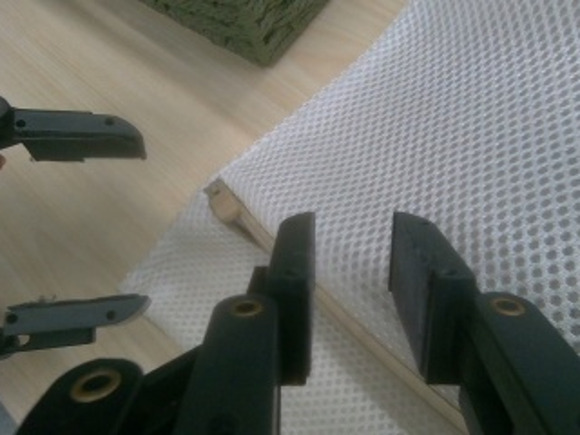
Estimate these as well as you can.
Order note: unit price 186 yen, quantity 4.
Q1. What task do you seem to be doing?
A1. Handling a mesh bag's zipper

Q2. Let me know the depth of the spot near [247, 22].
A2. The spot near [247, 22] sits about 20 centimetres away.

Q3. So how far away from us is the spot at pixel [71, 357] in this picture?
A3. 21 centimetres.

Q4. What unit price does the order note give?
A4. 186 yen

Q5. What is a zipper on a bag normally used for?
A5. Opening and closing the bag

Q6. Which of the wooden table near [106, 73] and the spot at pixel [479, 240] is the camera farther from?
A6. Looks like the wooden table near [106, 73].

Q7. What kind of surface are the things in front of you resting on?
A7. They are resting on a light wood-grain tabletop.

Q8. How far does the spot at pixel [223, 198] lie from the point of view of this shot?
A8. The depth is 18 centimetres.

